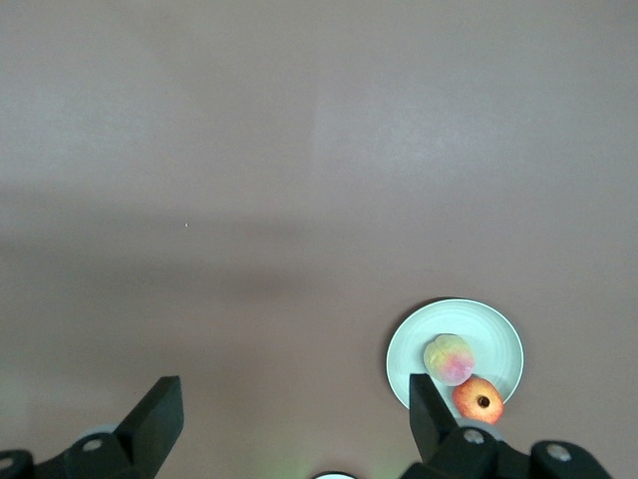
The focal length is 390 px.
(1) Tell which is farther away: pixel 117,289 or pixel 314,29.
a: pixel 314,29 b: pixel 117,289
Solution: b
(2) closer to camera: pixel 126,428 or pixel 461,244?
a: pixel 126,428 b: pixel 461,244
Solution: a
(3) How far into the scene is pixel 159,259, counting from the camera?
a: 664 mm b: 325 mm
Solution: a
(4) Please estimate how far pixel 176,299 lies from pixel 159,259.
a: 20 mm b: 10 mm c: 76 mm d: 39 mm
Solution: c
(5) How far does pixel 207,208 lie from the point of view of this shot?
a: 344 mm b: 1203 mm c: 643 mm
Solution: c
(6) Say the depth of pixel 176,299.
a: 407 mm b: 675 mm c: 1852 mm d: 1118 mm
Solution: b
